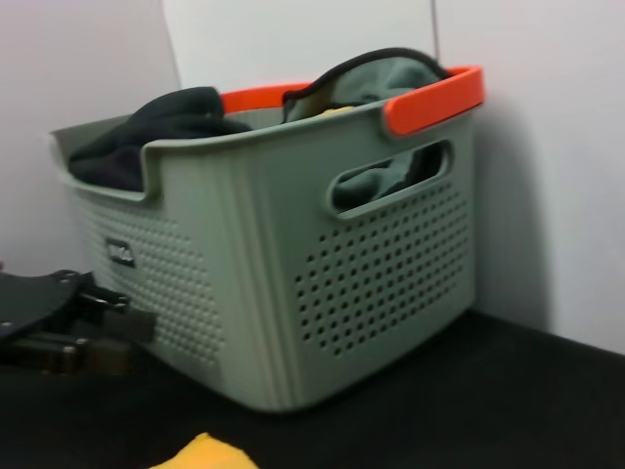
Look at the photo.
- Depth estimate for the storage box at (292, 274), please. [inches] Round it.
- 14 inches
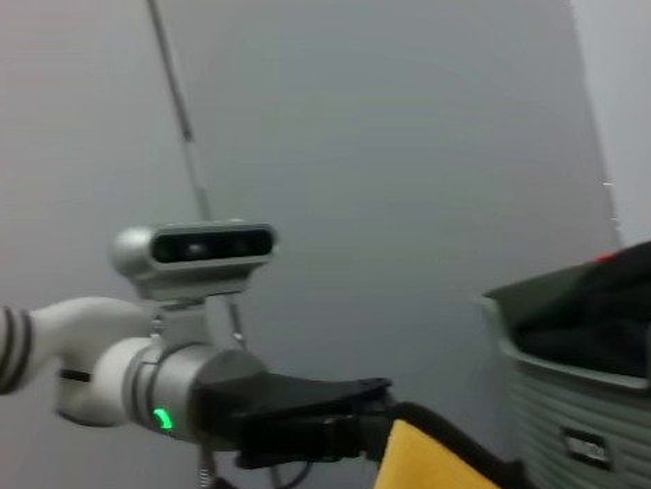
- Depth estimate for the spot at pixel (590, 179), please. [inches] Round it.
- 33 inches
